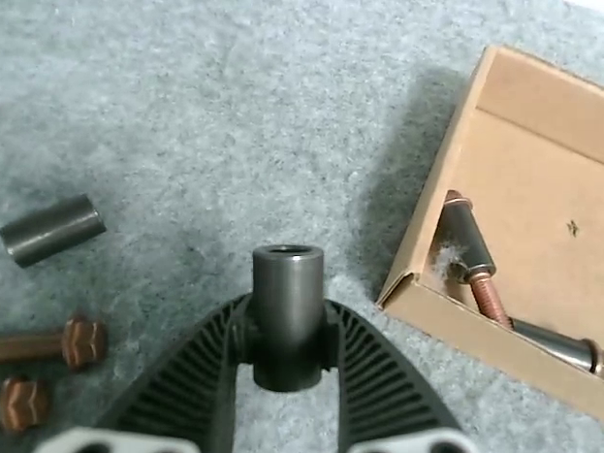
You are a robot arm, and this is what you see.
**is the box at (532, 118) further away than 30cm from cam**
No.

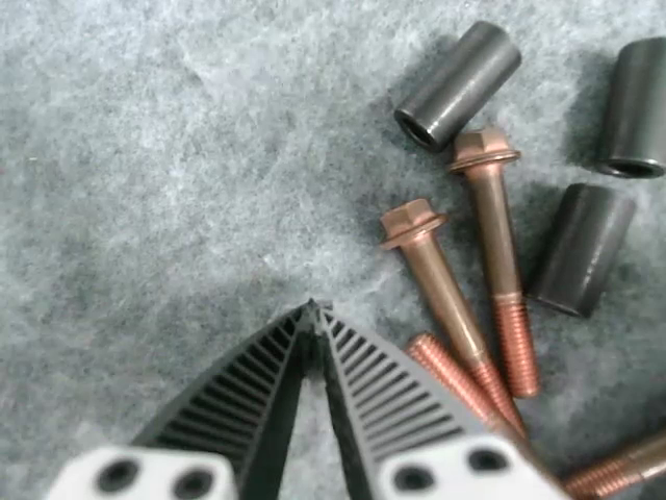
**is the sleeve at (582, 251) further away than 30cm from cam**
No.

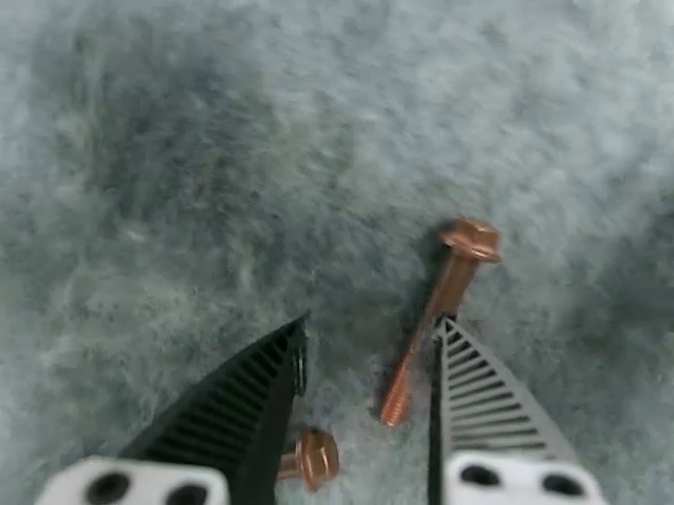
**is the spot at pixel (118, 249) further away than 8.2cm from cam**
Yes.

